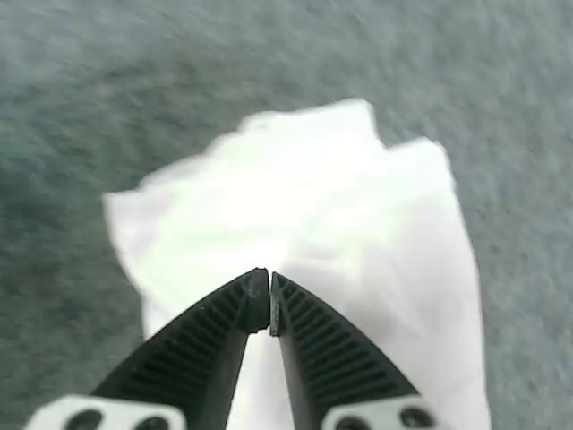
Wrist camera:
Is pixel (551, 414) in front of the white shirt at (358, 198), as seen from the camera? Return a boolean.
false
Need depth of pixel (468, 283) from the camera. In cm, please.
It's about 20.0 cm away.
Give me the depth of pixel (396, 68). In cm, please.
Looks like 18.5 cm.
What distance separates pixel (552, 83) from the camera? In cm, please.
20.5 cm, roughly.
